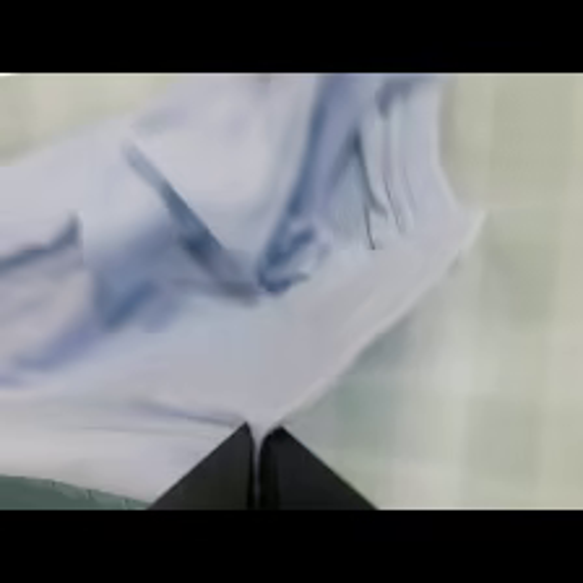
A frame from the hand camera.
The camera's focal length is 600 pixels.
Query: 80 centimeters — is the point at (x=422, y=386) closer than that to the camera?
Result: yes
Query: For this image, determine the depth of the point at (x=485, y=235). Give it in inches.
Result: 12.6 inches
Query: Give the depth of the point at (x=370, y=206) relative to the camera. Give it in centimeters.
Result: 33.7 centimeters
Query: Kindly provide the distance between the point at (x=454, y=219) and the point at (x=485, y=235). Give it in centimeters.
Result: 1.8 centimeters
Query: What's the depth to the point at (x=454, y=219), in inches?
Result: 12.8 inches
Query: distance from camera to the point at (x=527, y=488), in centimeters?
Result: 31.6 centimeters
